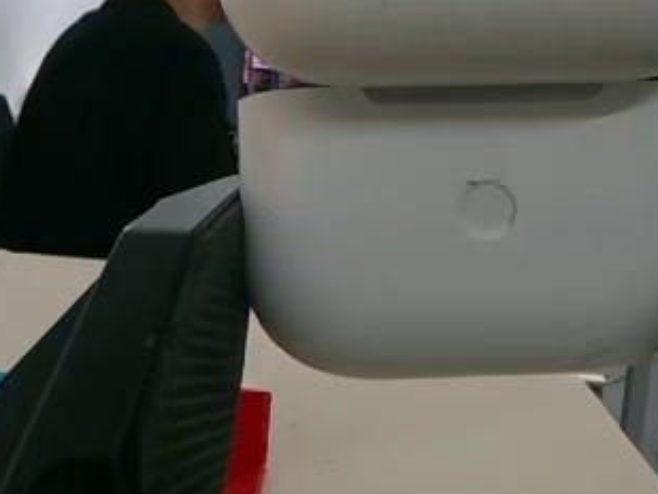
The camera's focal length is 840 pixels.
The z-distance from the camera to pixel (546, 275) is 0.09 m.
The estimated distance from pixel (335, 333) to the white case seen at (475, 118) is 0.03 m.
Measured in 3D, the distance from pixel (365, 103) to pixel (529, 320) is 0.03 m.
